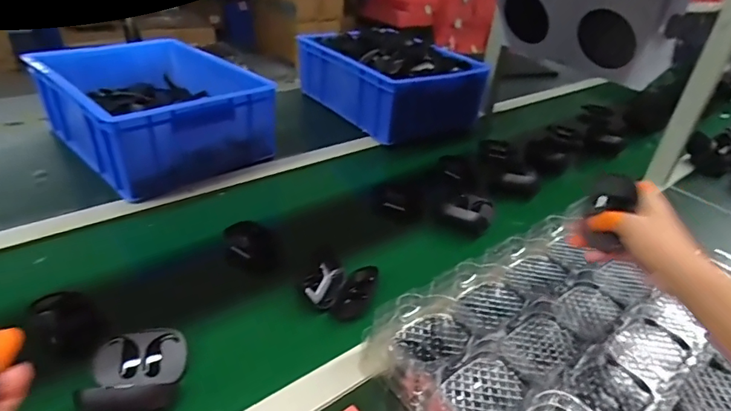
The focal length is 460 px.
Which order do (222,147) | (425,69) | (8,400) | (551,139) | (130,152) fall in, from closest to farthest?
(8,400) < (130,152) < (222,147) < (425,69) < (551,139)

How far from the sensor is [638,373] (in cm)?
47.4

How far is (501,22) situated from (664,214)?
69.1 cm

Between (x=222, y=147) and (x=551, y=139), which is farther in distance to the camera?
(x=551, y=139)

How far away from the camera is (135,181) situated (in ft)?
2.326

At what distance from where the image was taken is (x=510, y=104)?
1.229 m

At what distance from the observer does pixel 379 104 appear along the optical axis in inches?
37.54

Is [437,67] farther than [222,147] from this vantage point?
Yes

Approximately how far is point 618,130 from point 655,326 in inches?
35.80

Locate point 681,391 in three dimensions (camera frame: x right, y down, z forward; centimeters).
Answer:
(31.7, 18.6, 46.2)

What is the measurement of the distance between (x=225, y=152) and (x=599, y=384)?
25.42 inches

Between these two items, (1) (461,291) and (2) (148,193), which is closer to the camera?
(1) (461,291)

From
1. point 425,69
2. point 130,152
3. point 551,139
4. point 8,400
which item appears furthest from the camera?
point 551,139

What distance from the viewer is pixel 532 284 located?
576mm

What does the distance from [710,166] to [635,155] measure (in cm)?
26.1

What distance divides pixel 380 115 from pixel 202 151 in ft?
1.225

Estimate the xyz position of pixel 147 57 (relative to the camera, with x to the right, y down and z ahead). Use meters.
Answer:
(-0.474, -0.322, 1.000)

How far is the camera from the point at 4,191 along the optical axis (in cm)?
71.4

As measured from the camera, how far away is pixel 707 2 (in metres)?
0.866

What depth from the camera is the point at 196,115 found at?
0.736 m

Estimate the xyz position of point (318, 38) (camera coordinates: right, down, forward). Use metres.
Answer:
(-0.117, -0.410, 1.137)

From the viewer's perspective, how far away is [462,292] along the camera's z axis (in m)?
0.544

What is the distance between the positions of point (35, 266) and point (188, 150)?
0.264m
